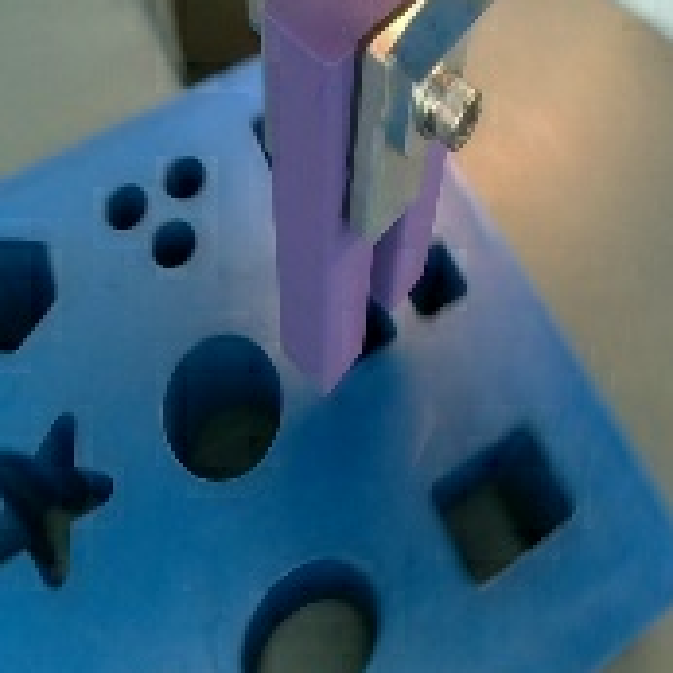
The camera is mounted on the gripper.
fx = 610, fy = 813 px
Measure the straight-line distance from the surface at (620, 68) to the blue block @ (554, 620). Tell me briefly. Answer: They're about 0.263 m apart.
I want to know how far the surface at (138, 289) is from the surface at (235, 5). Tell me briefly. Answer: Just about 0.144 m.
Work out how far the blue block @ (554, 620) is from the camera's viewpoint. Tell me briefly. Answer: Maybe 0.198 m.
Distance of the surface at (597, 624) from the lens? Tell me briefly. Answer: Approximately 0.198 m.
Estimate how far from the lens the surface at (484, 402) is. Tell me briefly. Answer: The surface at (484, 402) sits about 0.224 m away.
